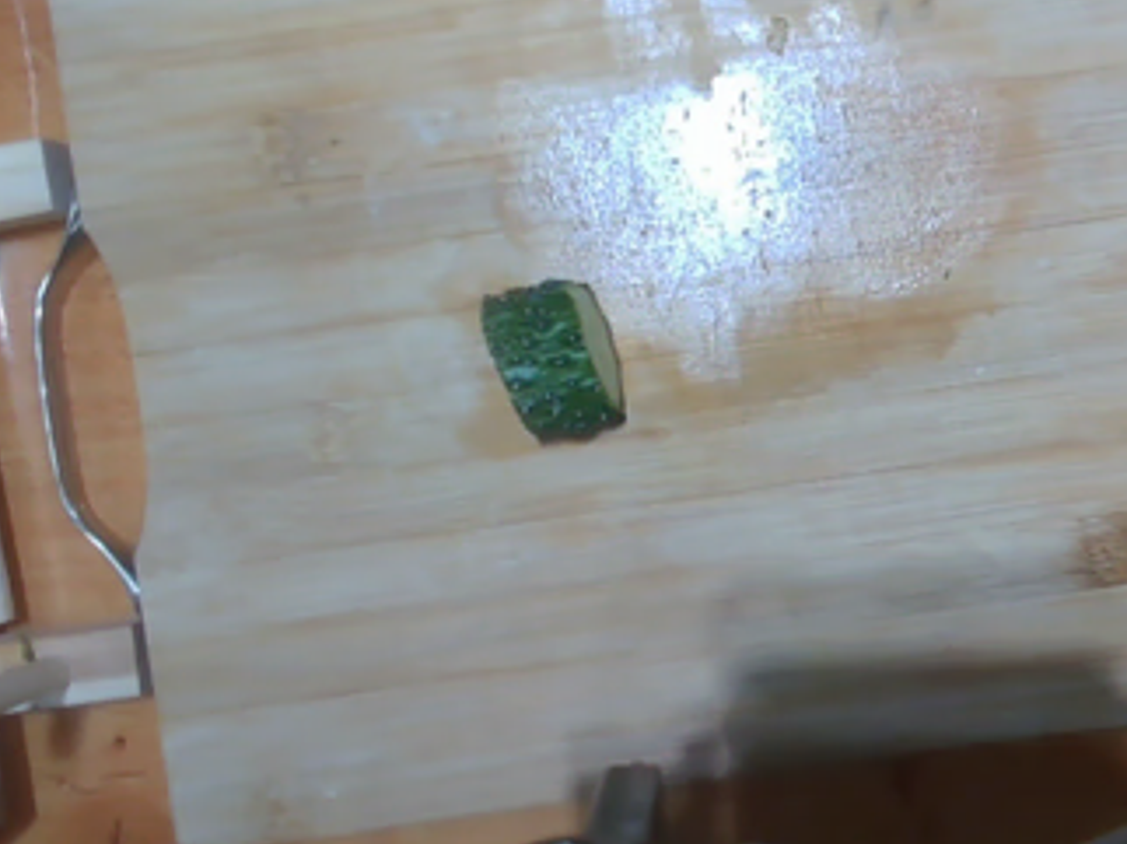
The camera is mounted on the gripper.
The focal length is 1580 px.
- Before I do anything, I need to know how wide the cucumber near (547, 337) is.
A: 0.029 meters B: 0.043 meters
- A
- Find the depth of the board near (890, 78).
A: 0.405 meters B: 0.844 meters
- A
